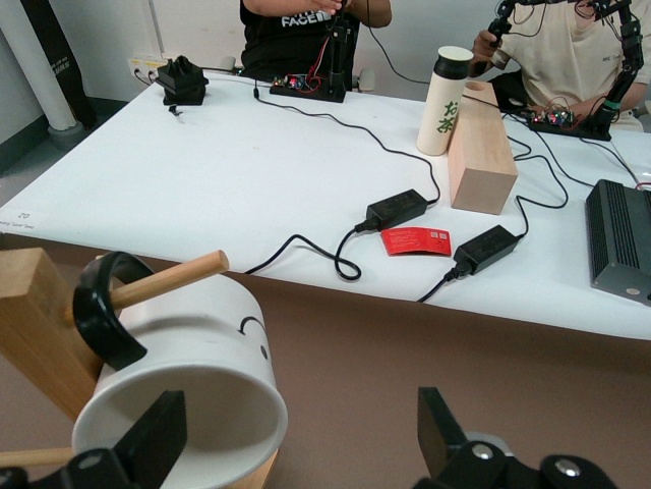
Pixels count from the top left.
Input: Give me the depth of the point at (294, 76).
Output: roughly 1064mm
Input: Looking at this photo, is the point at (574, 198) or the wooden peg @ (168, 278) farther from where the picture was taken?
Output: the point at (574, 198)
Input: dist the point at (294, 76) to the point at (295, 188)?
Output: roughly 463mm
Input: Find the distance between the point at (315, 365) and the camera.
Output: roughly 499mm
Input: Which is nearer to us in this shot, the point at (358, 150) or the point at (442, 402)?
Output: the point at (442, 402)
Input: The point at (295, 188) — depth?
Output: roughly 762mm
